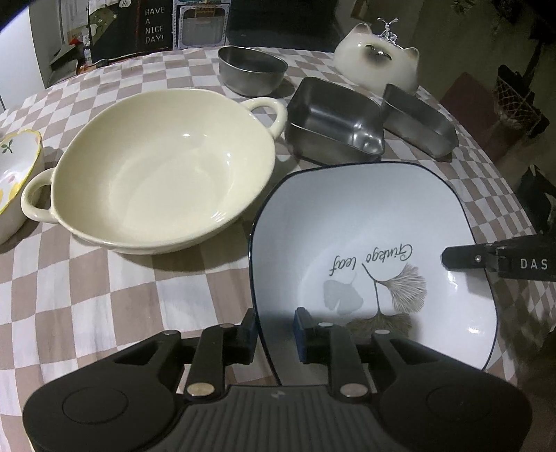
<question>Which is farther away in this picture, the spot at pixel (113, 166) or the spot at pixel (269, 311)?
A: the spot at pixel (269, 311) B: the spot at pixel (113, 166)</question>
<answer>B</answer>
